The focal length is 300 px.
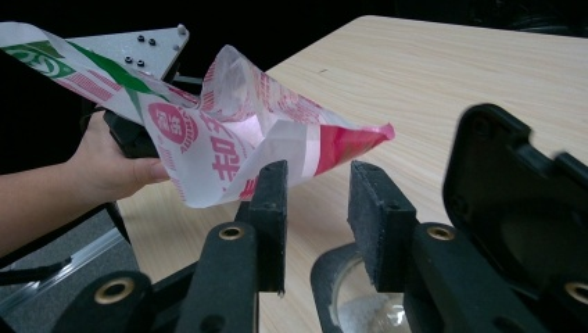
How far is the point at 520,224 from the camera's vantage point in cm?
11.5

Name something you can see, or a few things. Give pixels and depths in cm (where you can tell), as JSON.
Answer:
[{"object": "clear container", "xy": [361, 305]}, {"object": "black lid", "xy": [512, 188], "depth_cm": 11.4}]

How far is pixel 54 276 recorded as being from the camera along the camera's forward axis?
1232 millimetres

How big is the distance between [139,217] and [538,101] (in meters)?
0.489

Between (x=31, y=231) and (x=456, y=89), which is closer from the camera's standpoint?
(x=31, y=231)

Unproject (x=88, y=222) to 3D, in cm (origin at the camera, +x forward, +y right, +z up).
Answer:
(140.8, -96.6, -26.6)

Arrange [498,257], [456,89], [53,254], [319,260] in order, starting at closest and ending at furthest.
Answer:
[498,257]
[319,260]
[456,89]
[53,254]

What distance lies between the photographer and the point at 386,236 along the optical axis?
7.6cm

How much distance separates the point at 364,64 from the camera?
498 millimetres

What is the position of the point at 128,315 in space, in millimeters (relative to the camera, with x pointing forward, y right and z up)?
(50, -28, -25)

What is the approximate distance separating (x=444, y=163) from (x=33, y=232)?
16.54 inches

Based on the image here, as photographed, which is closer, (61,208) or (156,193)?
(61,208)

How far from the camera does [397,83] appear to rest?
17.06 inches

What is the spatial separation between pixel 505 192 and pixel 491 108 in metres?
0.034

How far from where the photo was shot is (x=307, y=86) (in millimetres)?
496

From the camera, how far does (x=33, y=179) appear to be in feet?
0.918

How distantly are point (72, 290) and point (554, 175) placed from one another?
1.497 metres

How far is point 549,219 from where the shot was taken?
0.101m
